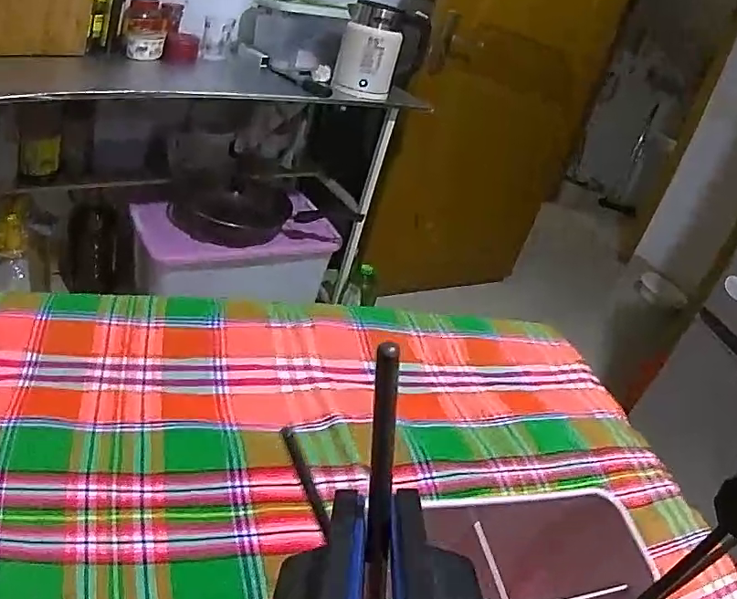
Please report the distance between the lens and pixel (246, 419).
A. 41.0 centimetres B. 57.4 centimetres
A
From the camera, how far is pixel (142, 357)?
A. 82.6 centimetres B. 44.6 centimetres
B
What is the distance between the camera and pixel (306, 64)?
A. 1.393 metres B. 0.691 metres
A
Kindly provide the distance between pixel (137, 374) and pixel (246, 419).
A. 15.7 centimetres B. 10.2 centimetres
B
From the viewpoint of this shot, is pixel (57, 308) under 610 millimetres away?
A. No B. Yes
B
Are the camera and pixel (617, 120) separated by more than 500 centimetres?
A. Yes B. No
B
